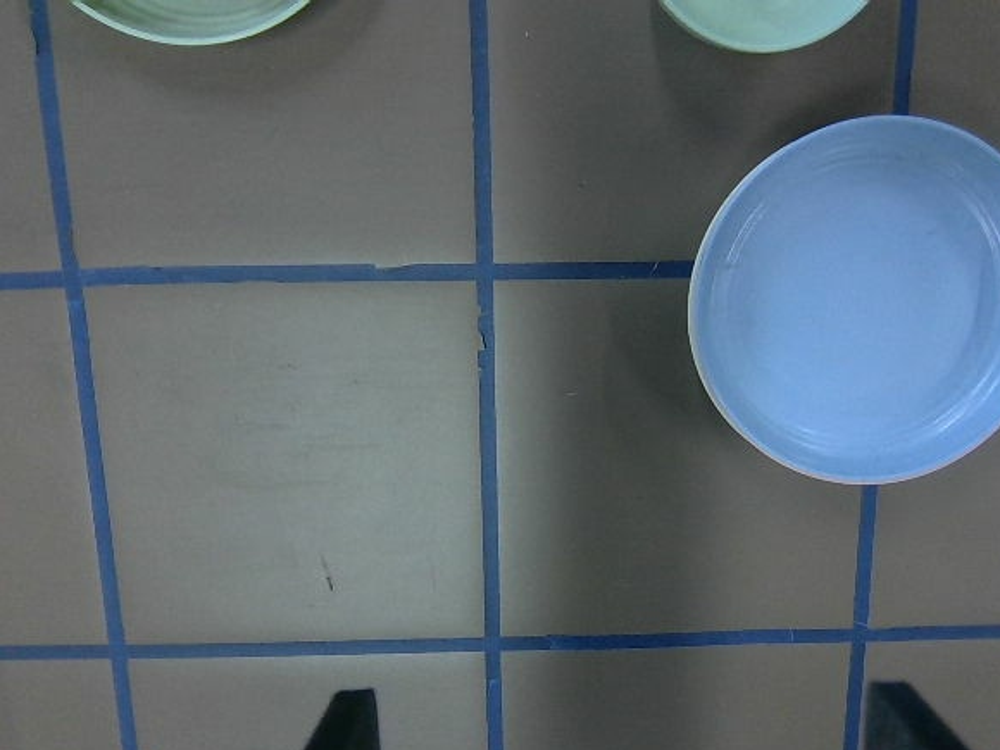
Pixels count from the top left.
For alignment with the blue plate seen at (873, 297), what lateral step should the arm take?
[A] 17.6 cm to the left
[B] 17.6 cm to the right
B

how much up/down does the arm need to go, in the end effector's frame, to face the blue plate seen at (873, 297) straight on
[A] 9.2 cm up
[B] 9.2 cm down
A

How far does the TCP still need to travel forward to reach the level of the blue plate seen at (873, 297)?
[A] 33.2 cm
[B] 64.9 cm
[C] 127.0 cm
A

